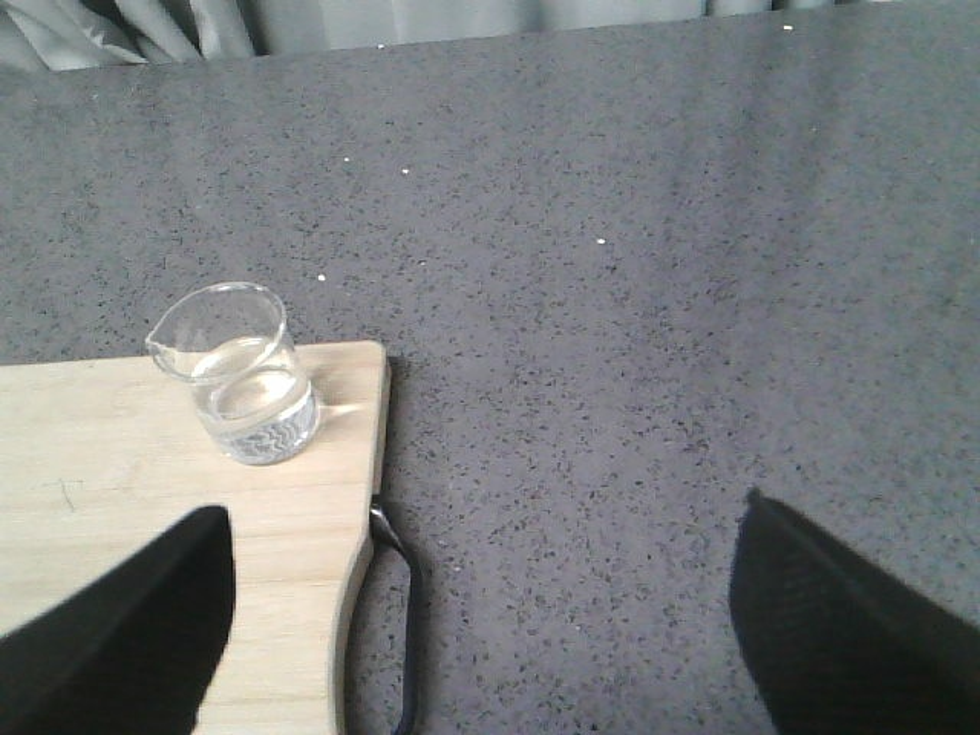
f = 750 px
### Is the part of the wooden board at (107,452) lost if only the left half of the frame is kept?
No.

### If the wooden board at (107,452) were pushed to the left in the image, would it end up nearer the photo's centre?
No.

